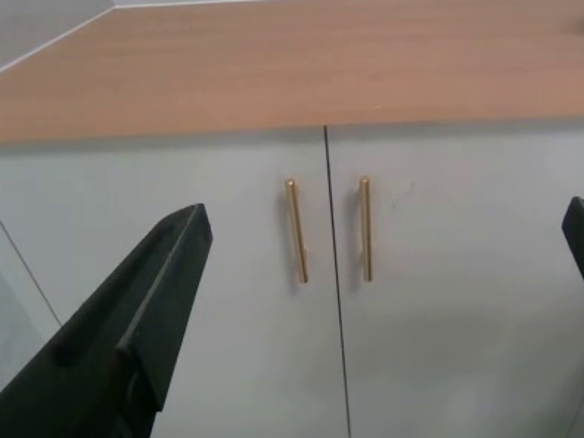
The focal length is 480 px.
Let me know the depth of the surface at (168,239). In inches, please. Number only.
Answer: 4.6
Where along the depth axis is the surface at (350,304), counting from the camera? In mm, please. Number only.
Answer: 640
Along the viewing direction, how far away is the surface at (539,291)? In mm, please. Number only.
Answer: 605
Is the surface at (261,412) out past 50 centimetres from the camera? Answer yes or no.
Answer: yes
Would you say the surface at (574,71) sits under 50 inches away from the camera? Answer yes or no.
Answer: yes
